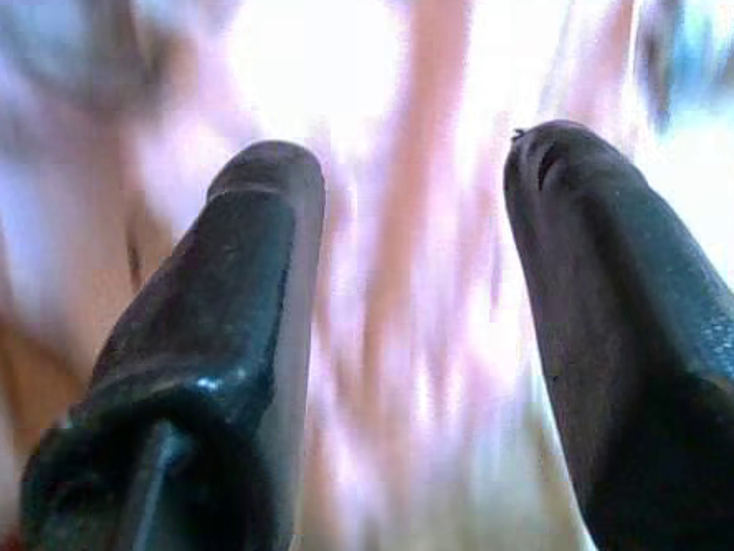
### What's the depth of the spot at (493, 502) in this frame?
Approximately 31.8cm.

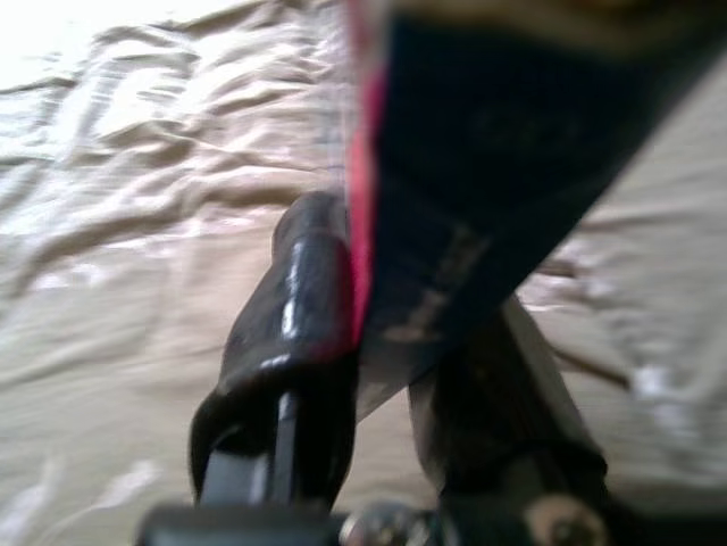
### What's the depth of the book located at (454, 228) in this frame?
Approximately 5.4cm.

